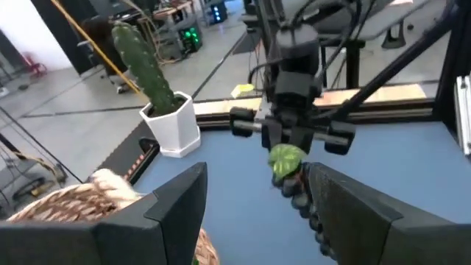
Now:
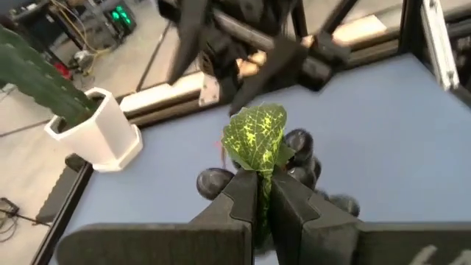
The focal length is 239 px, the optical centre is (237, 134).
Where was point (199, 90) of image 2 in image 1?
[254, 111]
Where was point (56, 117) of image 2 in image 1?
[150, 105]
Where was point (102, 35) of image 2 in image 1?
[172, 48]
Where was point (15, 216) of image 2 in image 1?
[61, 182]
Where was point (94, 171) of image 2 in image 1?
[159, 154]
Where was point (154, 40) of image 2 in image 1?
[215, 61]
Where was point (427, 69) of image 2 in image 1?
[452, 137]
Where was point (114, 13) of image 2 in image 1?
[187, 32]
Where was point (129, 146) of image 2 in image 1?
[191, 141]
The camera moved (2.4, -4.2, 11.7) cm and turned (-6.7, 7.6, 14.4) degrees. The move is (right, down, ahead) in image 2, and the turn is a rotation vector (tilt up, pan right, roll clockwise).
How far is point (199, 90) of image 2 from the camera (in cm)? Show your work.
In image 1: (254, 111)
Lens distortion: small
With the camera's turn undone = (254, 111) rotated by (6.7, -7.6, -14.4) degrees = (213, 83)
Shift in x = 213 - 199 = 14 px
Pixels from centre = 213 - 237 = -24 px
Depth = (focal length · move right - pixels from centre · move ahead) / shift = (239 · 2.4 - (-24) · 11.7) / 14 = (573.6 - (-280.8)) / 14 = 854.4 / 14 = 61.0 cm
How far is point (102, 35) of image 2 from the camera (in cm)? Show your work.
In image 1: (172, 48)
Lens distortion: small
With the camera's turn undone = (172, 48) rotated by (6.7, -7.6, -14.4) degrees = (107, 35)
Shift in x = 107 - 102 = 5 px, too small to triangulate
Depth by eye ≈ 408.9 cm
